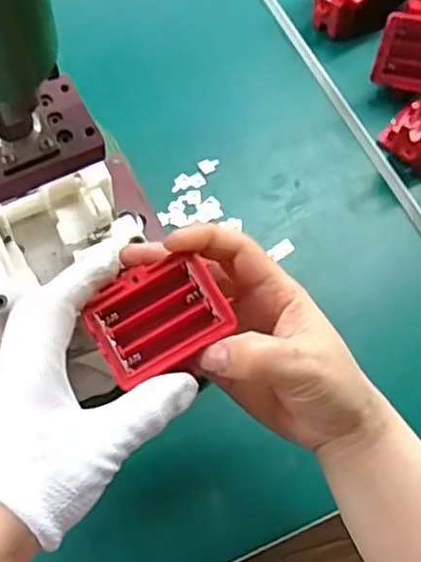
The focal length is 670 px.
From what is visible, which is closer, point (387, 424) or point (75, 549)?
point (387, 424)

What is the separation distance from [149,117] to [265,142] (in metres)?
0.10

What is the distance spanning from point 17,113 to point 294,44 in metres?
0.35

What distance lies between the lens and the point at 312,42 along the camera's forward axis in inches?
23.65

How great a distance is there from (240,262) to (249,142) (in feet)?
0.77

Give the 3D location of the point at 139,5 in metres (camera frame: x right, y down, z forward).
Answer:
(-0.064, -0.236, 0.620)

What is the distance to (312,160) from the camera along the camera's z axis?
54.9 centimetres

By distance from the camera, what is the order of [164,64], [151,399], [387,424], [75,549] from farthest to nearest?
[164,64], [75,549], [387,424], [151,399]

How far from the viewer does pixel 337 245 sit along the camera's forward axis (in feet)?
1.71

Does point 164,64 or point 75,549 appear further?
point 164,64

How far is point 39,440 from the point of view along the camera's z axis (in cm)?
27.8

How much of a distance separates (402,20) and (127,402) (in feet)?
1.25

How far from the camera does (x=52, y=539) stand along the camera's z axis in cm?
28.0

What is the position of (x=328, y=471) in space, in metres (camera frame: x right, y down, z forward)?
(0.066, 0.107, 0.366)

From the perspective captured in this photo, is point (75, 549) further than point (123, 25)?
No

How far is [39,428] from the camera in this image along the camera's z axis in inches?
11.07

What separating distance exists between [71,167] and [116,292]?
0.212 feet

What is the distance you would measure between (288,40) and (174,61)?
0.10m

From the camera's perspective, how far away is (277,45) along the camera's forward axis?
603 mm

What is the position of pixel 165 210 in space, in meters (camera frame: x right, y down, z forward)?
(-0.035, -0.052, 0.520)

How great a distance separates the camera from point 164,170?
21.13 inches

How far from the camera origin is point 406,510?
34.5cm

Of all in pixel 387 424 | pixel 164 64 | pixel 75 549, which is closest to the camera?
pixel 387 424
